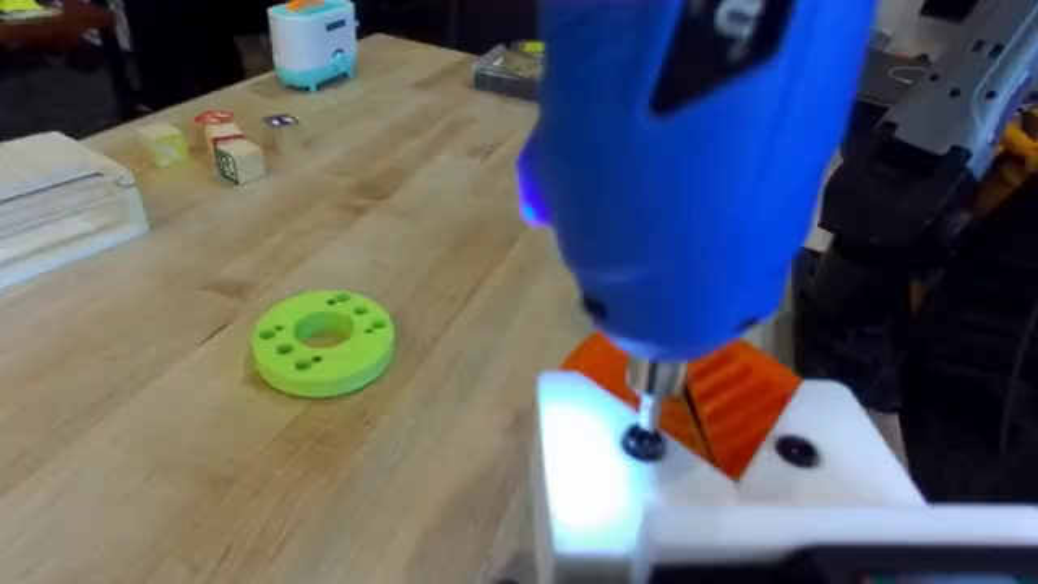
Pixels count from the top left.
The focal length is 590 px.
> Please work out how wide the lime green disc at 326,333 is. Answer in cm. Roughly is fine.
9 cm, roughly.
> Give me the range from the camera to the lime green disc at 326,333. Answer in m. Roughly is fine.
Maybe 0.40 m.
